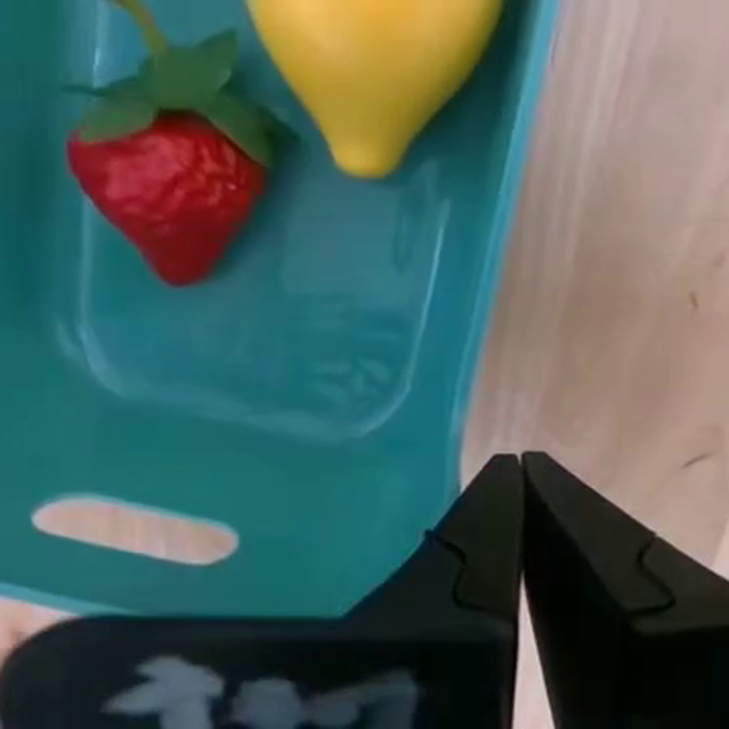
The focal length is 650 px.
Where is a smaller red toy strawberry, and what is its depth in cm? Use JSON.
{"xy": [169, 144], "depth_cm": 11.7}
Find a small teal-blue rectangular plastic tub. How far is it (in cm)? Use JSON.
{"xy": [244, 401], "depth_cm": 14.3}
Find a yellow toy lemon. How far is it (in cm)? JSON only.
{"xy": [375, 57], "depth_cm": 9.7}
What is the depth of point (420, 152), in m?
0.13
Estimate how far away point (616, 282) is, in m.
0.14
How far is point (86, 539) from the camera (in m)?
0.16
